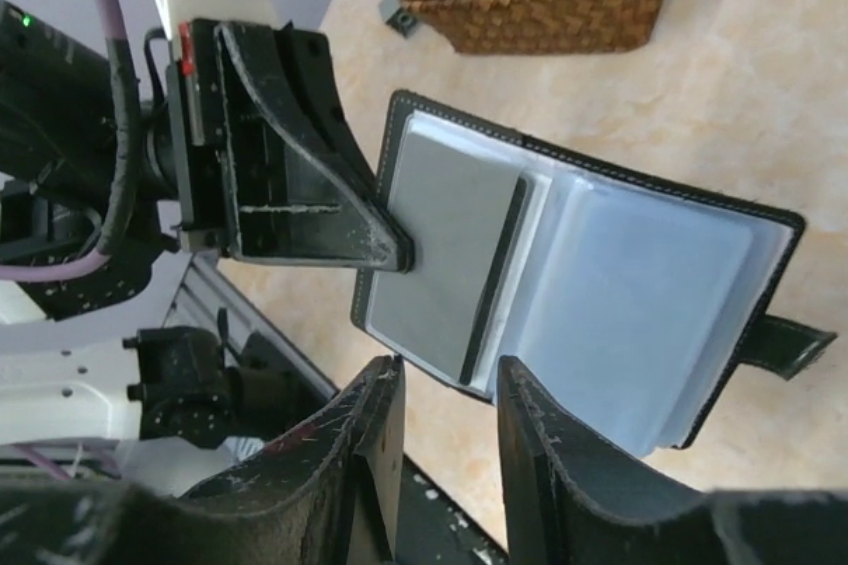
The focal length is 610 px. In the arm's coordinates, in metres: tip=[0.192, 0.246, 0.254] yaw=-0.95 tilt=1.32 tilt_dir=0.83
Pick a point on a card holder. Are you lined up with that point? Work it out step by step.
Card holder: at (596, 271)
Where the gripper would land, going straight down: (615, 412)
Offset right in the picture: about 0.011 m, after correcting for the viewing angle (in raw pixels, the point is left of the landing spot)
Offset up in the picture: about 0.043 m
Picture right, in the arm's axes = (cos(yaw), sin(yaw)) = (cos(-0.95), sin(-0.95)) = (0.582, -0.813)
Picture up, in the arm's axes = (-sin(yaw), cos(yaw)) = (0.813, 0.582)
Move = offset right * picture right + offset up * picture up = 0.011 * (0.582, -0.813) + 0.043 * (0.813, 0.582) = (0.041, 0.016) m
Target = tip + move = (0.192, 0.246) + (0.041, 0.016) = (0.233, 0.262) m
Distance to move = sqrt(0.041^2 + 0.016^2) = 0.044 m
Lined up (within 0.02 m)? 0.044 >= 0.02, so no
